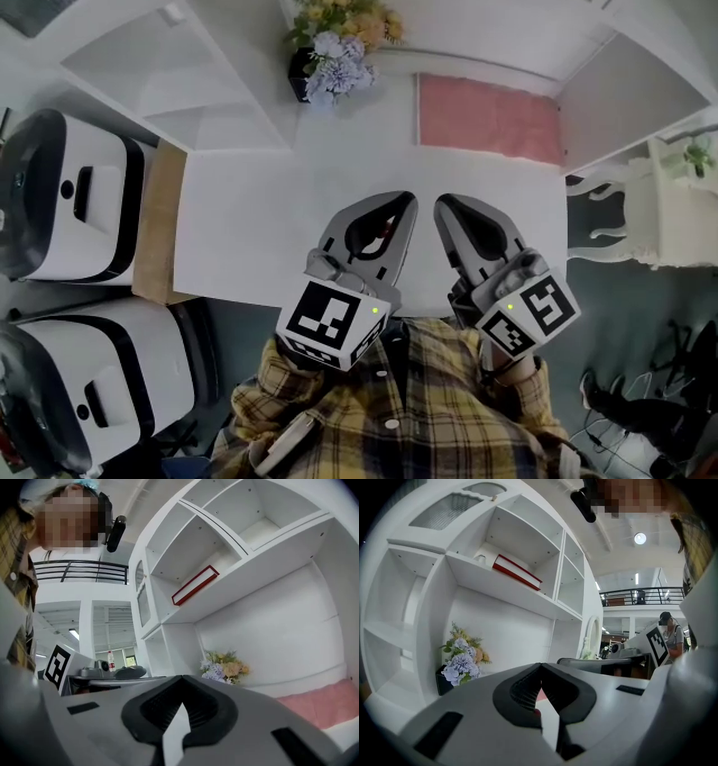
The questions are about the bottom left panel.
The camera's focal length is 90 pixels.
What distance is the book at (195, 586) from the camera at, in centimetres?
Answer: Approx. 26.9 cm
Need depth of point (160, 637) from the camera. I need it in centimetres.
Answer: Approx. 62.3 cm
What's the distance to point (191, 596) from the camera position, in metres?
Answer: Approx. 0.294 m
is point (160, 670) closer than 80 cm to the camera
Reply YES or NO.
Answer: YES
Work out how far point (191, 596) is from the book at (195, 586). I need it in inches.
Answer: Approx. 1.5 in
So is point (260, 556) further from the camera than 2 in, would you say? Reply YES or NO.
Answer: YES
